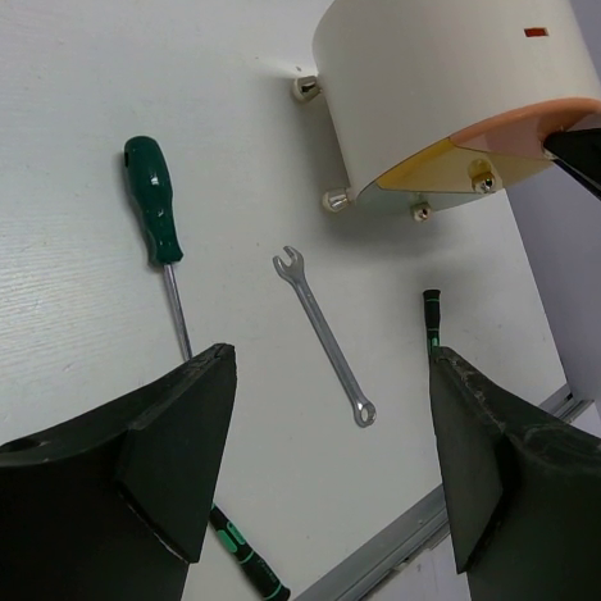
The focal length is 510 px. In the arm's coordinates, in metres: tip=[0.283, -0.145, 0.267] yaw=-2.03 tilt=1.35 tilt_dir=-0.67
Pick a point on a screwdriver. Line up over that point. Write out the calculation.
Screwdriver: pixel (149, 178)
Where the gripper would land: (75, 431)
Error right in the picture ≈ 0.007 m
Error up in the picture ≈ 0.180 m
Picture right, in the arm's axes = (cos(yaw), sin(yaw)) = (cos(-2.03), sin(-2.03)) = (-0.443, -0.896)
Picture up, in the arm's axes = (-sin(yaw), cos(yaw)) = (0.896, -0.443)
Move = error right × picture right + error up × picture up = 0.007 × (-0.443, -0.896) + 0.180 × (0.896, -0.443) = (0.158, -0.086) m
New position = tip + move = (0.283, -0.145) + (0.158, -0.086) = (0.441, -0.231) m
Distance to move = √(0.158² + (-0.086)²) = 0.180 m
Lined up before moving (within 0.02 m)? 0.180 ≥ 0.02, so no
